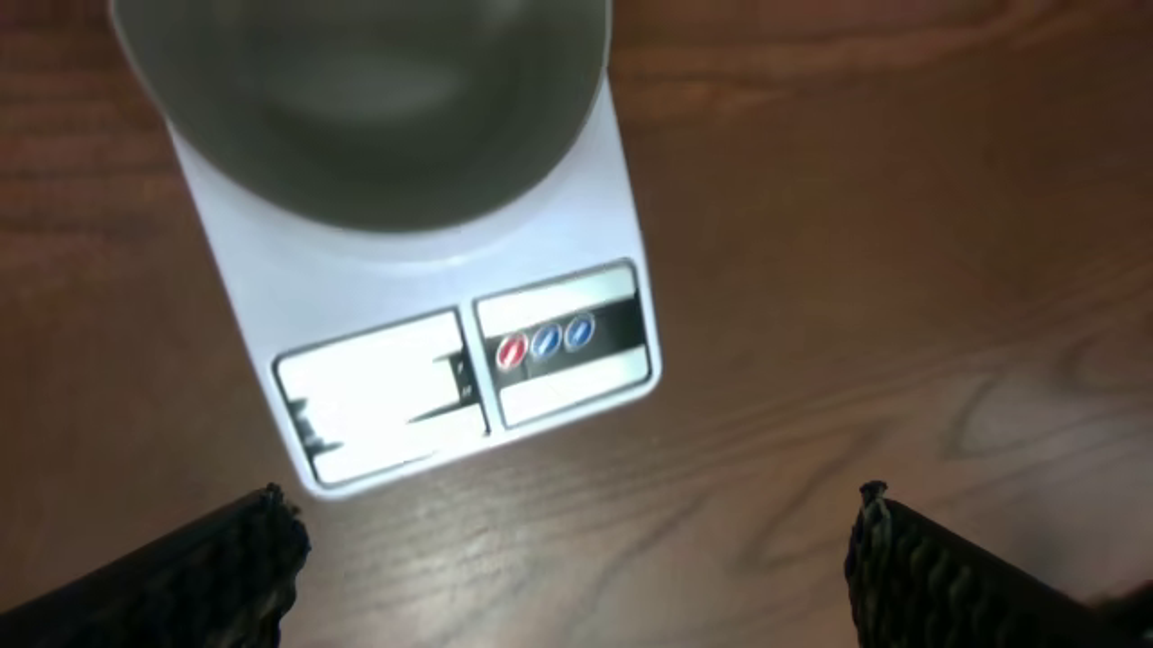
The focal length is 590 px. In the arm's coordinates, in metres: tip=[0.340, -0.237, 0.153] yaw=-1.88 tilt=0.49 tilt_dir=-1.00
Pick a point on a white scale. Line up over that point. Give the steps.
White scale: at (442, 341)
Going straight down, the gripper lands at: (461, 381)
Gap right in the picture ~ -0.007 m
Gap up in the picture ~ 0.017 m
Picture right, in the arm's axes = (cos(yaw), sin(yaw)) = (cos(-1.88), sin(-1.88)) = (-0.304, -0.953)
Picture up, in the arm's axes = (-sin(yaw), cos(yaw)) = (0.953, -0.304)
Move = gap right * picture right + gap up * picture up = -0.007 * (-0.304, -0.953) + 0.017 * (0.953, -0.304) = (0.018, 0.002) m
New position = tip + move = (0.340, -0.237) + (0.018, 0.002) = (0.358, -0.235) m
Distance to move = sqrt(0.018**2 + 0.002**2) = 0.018 m
Already lined up (within 0.02 m)? 0.018 < 0.02, so yes
